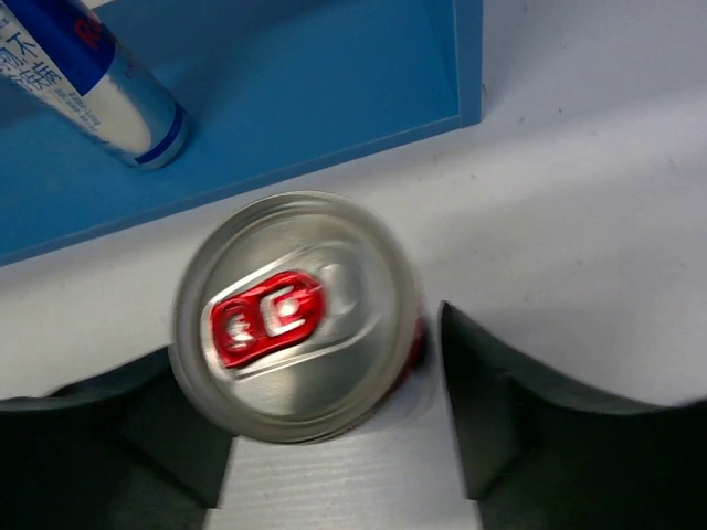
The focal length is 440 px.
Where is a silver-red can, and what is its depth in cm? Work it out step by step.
Location: (301, 326)
Opposite edges: (173, 344), (419, 292)
Size in the image = √((419 - 173)² + (344 - 292)²) = 251 px
Actual size ≈ 5.3 cm
Distance = focal length · actual size / size in the image = 440 · 5.3 / 251 = 9.3 cm
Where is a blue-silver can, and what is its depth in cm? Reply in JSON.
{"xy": [60, 54], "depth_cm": 19.3}
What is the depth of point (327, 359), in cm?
8.4
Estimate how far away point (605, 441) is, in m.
0.047
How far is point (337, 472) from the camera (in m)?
0.201
